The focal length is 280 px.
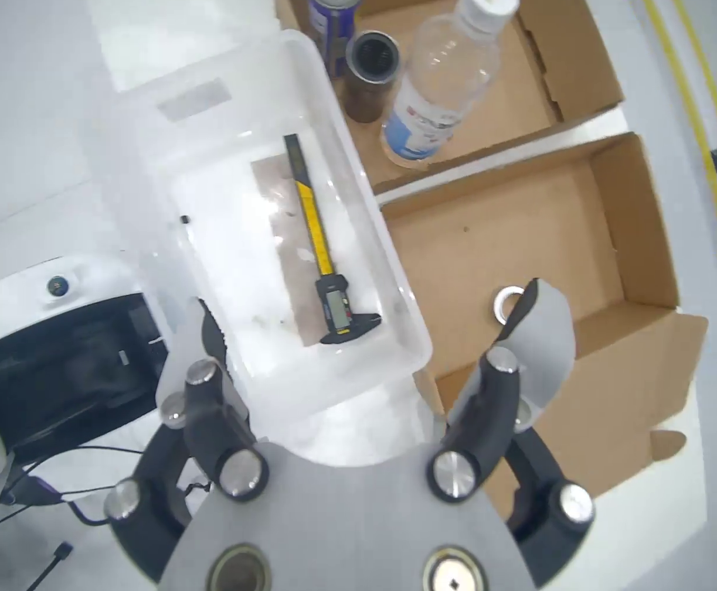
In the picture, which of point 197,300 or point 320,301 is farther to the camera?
point 320,301

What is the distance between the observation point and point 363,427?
1.107ft

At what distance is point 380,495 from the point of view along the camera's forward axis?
0.055 metres

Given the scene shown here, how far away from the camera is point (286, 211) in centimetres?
30.5

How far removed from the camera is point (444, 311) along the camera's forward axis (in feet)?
1.107

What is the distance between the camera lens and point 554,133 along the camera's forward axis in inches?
12.52

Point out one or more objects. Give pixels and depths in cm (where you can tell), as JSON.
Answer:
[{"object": "small metal ring", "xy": [505, 304]}, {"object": "caliper", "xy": [319, 245], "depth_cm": 30.3}]

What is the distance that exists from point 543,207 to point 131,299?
879mm

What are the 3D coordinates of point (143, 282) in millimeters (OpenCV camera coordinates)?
(-165, -10, 207)

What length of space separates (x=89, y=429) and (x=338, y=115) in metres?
0.916

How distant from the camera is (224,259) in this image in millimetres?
302

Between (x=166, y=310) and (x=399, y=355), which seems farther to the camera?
(x=399, y=355)

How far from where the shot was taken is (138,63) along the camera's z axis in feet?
0.894

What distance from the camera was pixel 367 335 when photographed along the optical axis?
330 millimetres

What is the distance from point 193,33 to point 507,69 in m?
0.370

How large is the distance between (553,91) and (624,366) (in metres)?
0.340

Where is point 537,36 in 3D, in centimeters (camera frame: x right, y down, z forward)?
(21.9, -31.6, 30.9)
